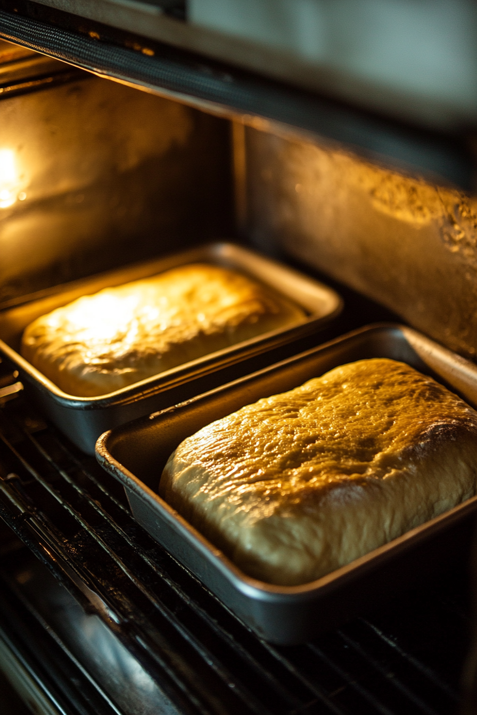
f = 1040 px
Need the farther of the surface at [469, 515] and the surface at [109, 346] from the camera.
surface at [109, 346]
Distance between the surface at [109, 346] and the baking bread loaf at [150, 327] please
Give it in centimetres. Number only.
3.6
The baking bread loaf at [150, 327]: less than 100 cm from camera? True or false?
True.
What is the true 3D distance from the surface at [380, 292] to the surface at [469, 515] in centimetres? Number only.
24.0
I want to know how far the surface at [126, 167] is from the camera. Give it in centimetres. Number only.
81.1
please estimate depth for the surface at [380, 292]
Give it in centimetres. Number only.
75.9
